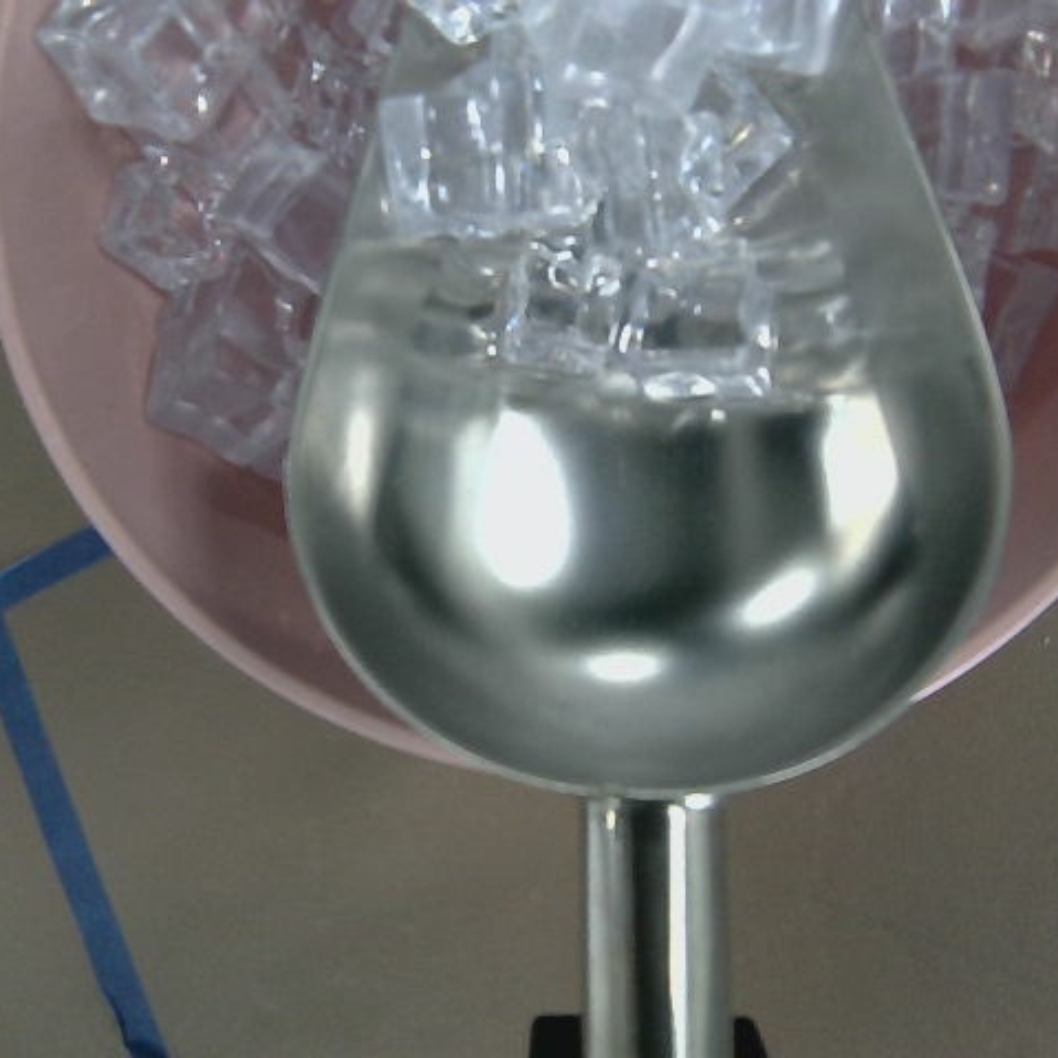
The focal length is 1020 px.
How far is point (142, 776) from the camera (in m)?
0.256
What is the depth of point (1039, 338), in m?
0.188
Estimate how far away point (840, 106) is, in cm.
16.6
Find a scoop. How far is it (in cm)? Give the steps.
Location: (651, 605)
Opposite edges: (357, 669), (1005, 459)
Apparent span = √((1005 − 357)² + (669 − 459)²) = 681 px
True span ≈ 9.9 cm
Distance = focal length × true span ÷ apparent span = 1020 × 9.9 ÷ 681 = 14.8 cm
